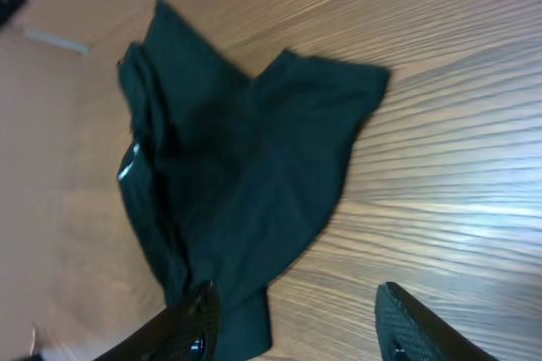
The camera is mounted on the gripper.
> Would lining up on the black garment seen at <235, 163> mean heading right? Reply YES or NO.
NO.
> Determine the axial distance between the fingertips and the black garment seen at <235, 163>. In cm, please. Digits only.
31.5
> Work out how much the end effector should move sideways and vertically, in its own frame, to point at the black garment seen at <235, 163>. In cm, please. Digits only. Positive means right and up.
-8.0, -8.4
